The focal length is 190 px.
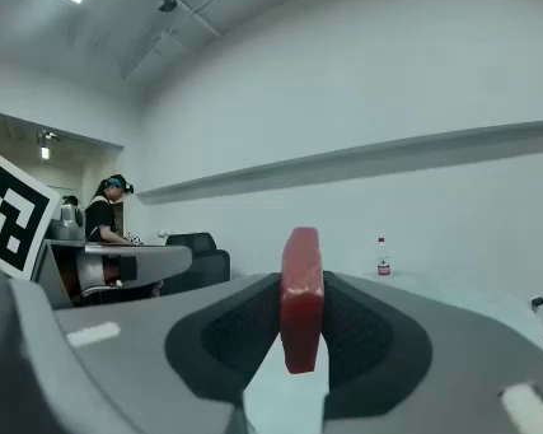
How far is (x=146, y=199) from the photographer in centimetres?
284.8

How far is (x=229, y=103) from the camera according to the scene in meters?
1.581

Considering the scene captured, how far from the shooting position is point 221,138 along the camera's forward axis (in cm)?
161.8

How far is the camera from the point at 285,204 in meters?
1.445

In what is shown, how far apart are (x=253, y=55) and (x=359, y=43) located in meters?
1.008

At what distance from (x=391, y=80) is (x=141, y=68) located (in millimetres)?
3663

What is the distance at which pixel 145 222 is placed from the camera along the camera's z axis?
112.31 inches

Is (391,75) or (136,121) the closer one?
(391,75)

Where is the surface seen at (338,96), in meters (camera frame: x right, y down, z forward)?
(0.419, -0.773, 1.026)

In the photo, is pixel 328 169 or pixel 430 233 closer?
pixel 430 233

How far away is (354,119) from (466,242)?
1.008 meters

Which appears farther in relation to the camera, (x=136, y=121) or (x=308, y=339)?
(x=136, y=121)

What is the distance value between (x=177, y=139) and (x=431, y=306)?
250.2 centimetres

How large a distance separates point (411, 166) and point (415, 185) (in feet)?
0.402

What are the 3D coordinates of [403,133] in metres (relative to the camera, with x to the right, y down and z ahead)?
(0.721, -0.448, 0.830)

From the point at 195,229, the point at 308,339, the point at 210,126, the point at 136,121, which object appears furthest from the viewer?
the point at 136,121

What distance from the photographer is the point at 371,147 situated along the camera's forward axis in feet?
3.213

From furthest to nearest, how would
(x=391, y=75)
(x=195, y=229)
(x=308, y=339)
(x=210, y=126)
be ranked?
1. (x=195, y=229)
2. (x=210, y=126)
3. (x=391, y=75)
4. (x=308, y=339)

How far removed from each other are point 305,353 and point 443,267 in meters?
1.234

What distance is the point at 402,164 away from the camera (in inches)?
38.42

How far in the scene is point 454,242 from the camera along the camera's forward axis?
32.17 inches

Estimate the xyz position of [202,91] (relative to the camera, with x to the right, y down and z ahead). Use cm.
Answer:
(-81.5, -135.9, 184.1)

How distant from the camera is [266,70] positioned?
134.9cm
